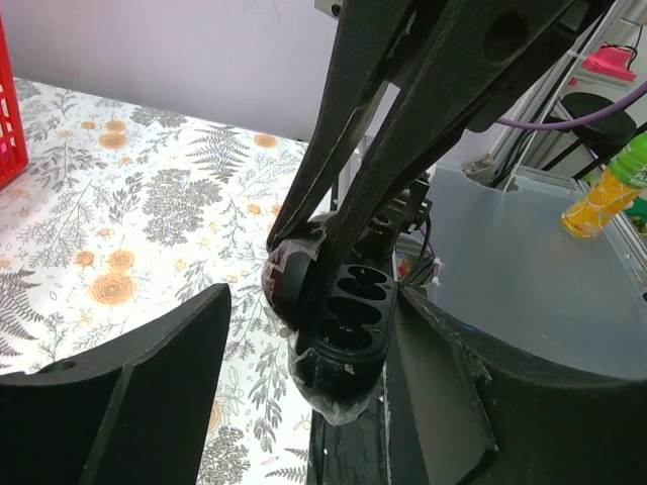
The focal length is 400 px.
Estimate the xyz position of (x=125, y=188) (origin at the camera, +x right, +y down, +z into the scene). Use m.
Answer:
(-0.261, -0.079, 0.542)

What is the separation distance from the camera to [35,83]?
0.662 m

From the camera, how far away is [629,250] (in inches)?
27.56

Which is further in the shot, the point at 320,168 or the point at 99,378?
the point at 320,168

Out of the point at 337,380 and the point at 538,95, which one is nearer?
the point at 337,380

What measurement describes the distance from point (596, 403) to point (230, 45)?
0.708m

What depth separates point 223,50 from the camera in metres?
0.645

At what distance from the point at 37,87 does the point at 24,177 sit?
238 millimetres

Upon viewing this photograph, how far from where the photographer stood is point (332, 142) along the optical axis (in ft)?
0.338

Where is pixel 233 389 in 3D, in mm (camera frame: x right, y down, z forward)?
(-81, 141, 389)

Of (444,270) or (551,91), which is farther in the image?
(551,91)

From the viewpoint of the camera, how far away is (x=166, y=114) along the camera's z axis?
67.9cm

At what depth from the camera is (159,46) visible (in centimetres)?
64.8

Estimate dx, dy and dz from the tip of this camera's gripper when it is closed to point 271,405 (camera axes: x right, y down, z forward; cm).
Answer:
(-4.2, 13.8, 23.8)

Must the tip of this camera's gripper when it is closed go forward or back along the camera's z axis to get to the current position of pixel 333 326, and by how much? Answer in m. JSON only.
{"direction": "back", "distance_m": 0.044}

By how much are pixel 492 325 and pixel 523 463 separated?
0.503 meters

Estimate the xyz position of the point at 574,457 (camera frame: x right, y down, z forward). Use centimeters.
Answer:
(3.5, 2.8, 5.2)

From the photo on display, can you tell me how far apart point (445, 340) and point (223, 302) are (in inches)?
3.05

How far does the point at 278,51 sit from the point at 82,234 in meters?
0.412

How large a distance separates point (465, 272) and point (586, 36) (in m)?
0.385

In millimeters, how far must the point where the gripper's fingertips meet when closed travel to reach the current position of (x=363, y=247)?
380

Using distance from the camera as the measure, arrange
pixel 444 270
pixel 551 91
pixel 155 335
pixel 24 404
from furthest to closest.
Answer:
pixel 551 91
pixel 444 270
pixel 155 335
pixel 24 404

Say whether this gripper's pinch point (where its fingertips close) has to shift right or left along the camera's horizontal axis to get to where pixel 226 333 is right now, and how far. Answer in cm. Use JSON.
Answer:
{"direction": "left", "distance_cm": 3.1}

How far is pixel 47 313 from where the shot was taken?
0.400 meters

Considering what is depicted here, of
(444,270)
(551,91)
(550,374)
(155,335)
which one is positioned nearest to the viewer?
(550,374)

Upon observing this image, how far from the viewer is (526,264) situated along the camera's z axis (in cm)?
61.6

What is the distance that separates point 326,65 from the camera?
0.654m
